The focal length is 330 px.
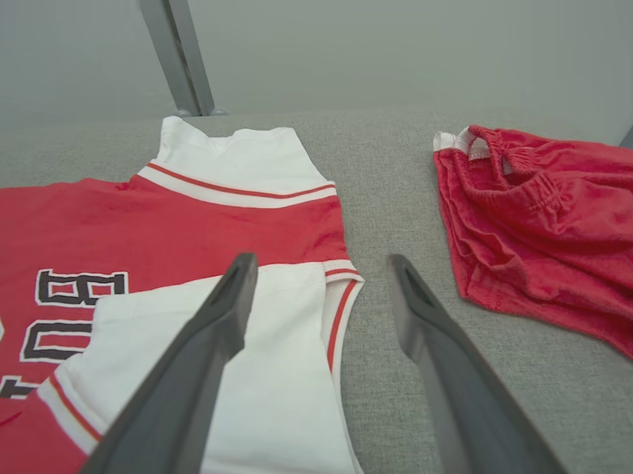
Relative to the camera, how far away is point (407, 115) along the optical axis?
35.6 cm

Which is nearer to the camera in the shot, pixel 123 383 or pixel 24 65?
pixel 123 383

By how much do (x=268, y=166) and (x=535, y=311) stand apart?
212 millimetres

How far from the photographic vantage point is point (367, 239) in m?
0.22

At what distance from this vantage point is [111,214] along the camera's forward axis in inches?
9.32

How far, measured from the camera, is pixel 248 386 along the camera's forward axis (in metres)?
0.15

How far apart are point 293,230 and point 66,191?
0.19 metres

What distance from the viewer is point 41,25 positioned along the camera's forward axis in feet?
1.65

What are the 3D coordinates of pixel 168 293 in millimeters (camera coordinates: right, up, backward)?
(-85, -33, -186)

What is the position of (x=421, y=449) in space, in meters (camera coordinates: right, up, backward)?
(0.048, -0.098, -0.149)

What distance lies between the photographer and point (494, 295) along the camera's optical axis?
18.9 centimetres

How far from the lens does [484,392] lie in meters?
0.06

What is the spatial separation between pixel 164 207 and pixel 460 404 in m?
0.23

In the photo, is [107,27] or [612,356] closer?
[612,356]

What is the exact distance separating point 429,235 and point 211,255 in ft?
0.48

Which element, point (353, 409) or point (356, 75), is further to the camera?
point (356, 75)

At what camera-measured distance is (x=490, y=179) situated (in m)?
0.25
